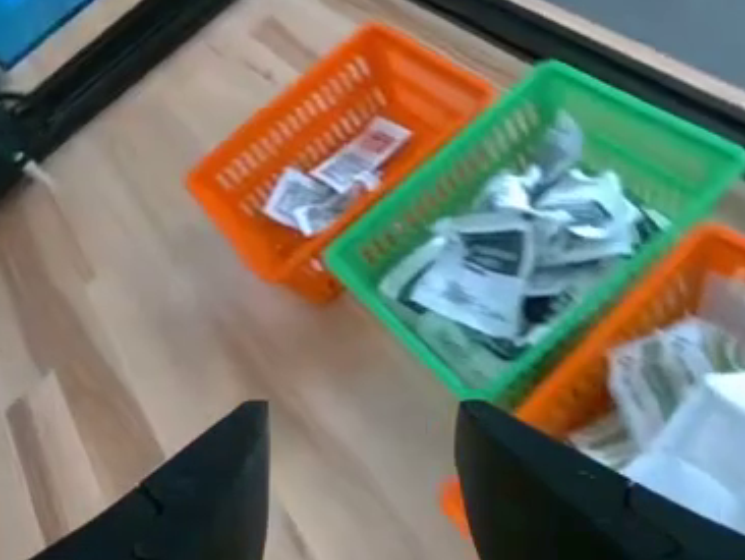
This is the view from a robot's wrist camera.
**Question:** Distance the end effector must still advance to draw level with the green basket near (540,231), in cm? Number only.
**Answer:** 16.9

